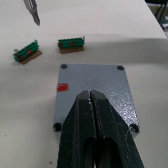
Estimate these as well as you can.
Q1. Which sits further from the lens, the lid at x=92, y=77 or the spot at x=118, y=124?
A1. the lid at x=92, y=77

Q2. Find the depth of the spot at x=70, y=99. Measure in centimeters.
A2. 12.1 centimeters

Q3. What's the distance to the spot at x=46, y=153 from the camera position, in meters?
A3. 0.131 meters

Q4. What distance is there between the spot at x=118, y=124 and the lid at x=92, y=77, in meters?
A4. 0.075 meters

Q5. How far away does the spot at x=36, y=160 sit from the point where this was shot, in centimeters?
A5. 12.7 centimeters

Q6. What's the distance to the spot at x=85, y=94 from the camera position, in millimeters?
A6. 100 millimeters

